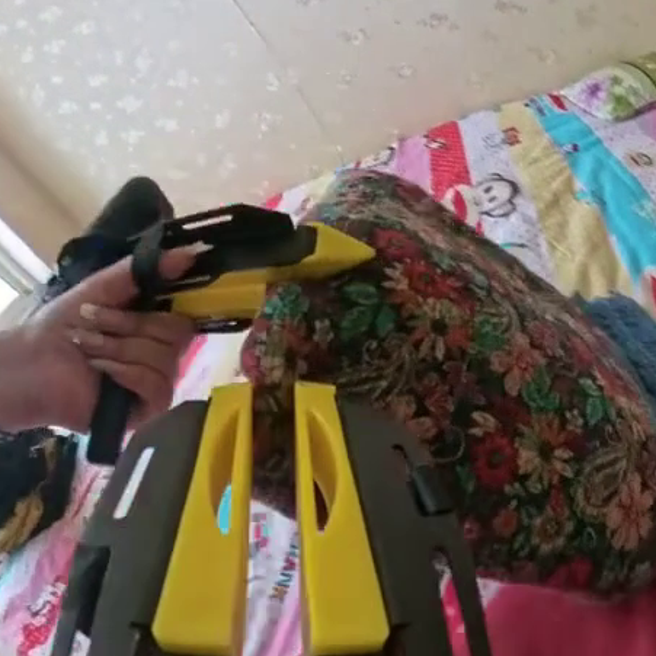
Prompt: So how far away from us is the surface at (x=524, y=192) in this picture? A rough figure will do. Reply in plain English.
Response: It's about 0.8 metres away.

Prompt: distance from camera to the surface at (x=124, y=86)? A rough figure will do. Reply in plain English.
Response: Around 1.3 metres.

Prompt: What is the depth value of the surface at (x=108, y=69)? A rough figure will do. Reply in plain English.
Response: The depth is 1.3 metres.

Prompt: the depth at the surface at (x=220, y=163)? A rough figure will do. Reply in plain English.
Response: That's 1.5 metres.

Prompt: Give me the direct distance from the surface at (x=595, y=214) to the surface at (x=124, y=86). A rough figure will do. Reply in plain English.
Response: Approximately 1.6 metres.

